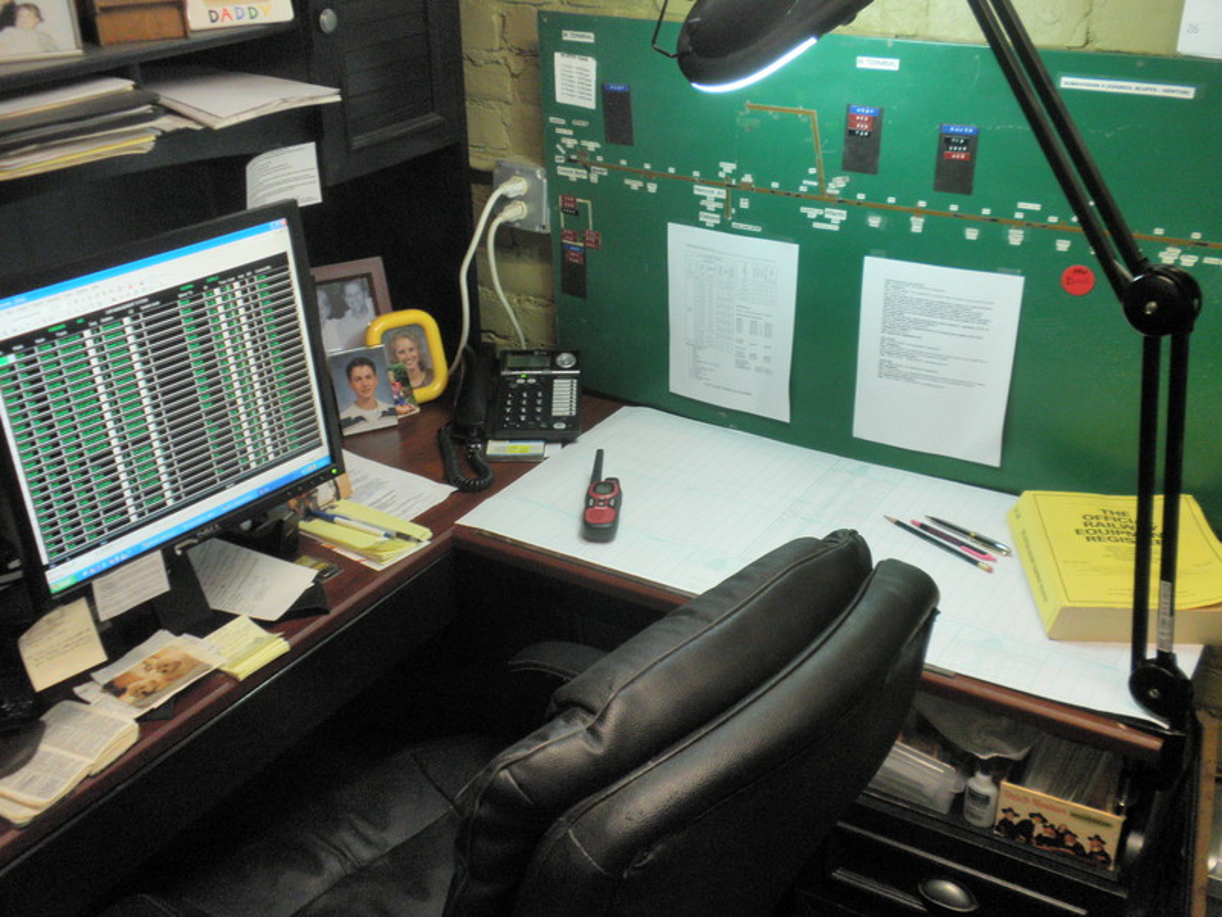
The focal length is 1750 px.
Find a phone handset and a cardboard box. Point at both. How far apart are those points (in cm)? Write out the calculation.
Phone handset: at (469, 424), depth ≈ 243.1 cm
Cardboard box: at (1057, 826), depth ≈ 204.8 cm
Offset across the image ≈ 86.3 cm
Depth offset = 243.1 - 204.8 = 38.3 cm
Distance = sqrt(offset across the image^2 + depth offset^2) = sqrt(86.3^2 + 38.3^2) = 94.4 cm
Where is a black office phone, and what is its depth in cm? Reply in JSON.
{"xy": [510, 407], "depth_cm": 245.4}
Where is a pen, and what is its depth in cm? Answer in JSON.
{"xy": [361, 526], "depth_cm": 222.2}
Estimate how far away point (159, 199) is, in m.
2.381
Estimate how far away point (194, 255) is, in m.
1.990
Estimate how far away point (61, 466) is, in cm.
192.7
